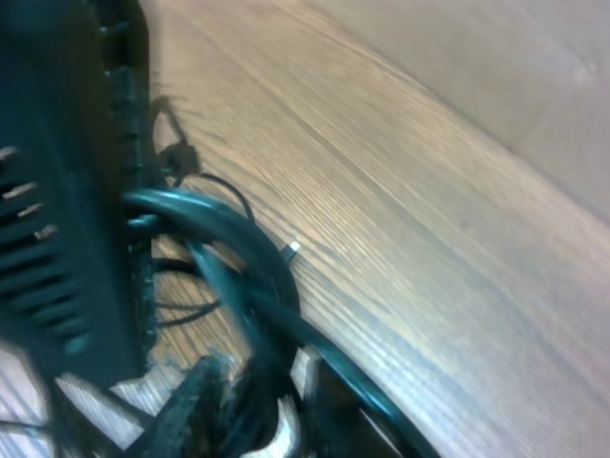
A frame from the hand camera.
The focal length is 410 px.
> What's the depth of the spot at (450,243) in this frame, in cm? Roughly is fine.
43 centimetres
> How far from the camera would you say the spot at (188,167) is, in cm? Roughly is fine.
45 centimetres
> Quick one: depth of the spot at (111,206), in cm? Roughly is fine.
7 centimetres
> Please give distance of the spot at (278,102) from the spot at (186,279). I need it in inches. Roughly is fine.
10 inches
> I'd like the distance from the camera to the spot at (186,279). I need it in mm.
384 millimetres
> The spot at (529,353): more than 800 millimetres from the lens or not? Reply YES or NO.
NO
